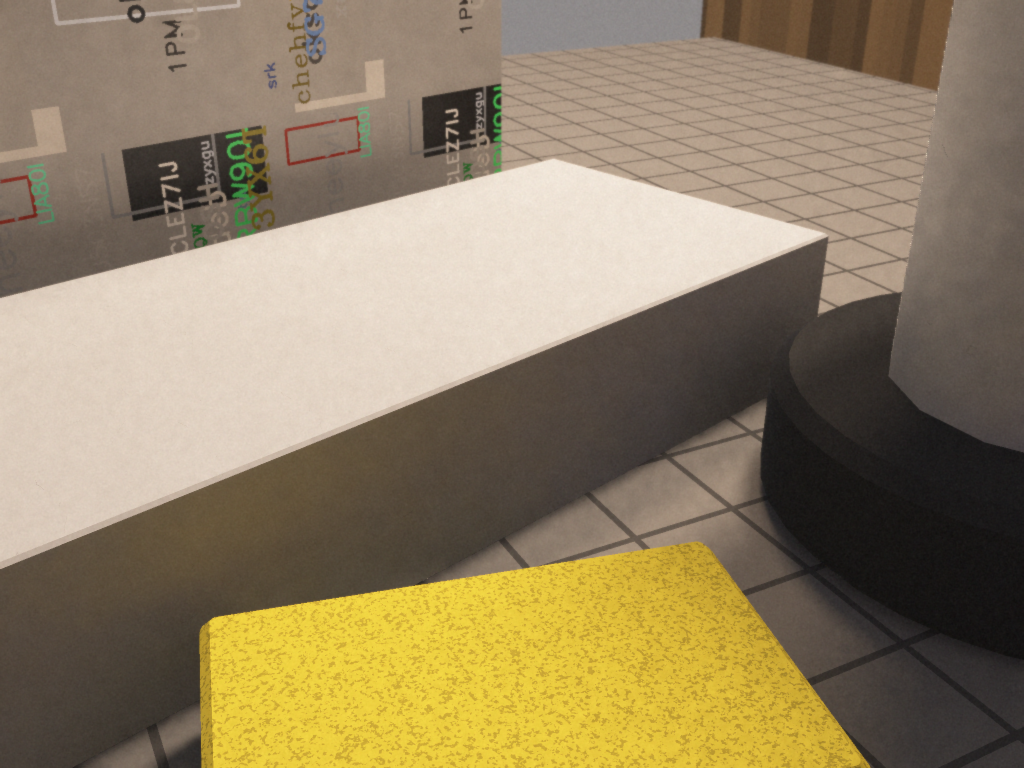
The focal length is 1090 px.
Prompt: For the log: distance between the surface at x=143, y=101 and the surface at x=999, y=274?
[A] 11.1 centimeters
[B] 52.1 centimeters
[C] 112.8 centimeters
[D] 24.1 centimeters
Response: D

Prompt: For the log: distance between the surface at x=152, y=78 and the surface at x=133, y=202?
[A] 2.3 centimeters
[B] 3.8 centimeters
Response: B

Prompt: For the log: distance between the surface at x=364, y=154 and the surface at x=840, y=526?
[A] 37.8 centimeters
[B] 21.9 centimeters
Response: B

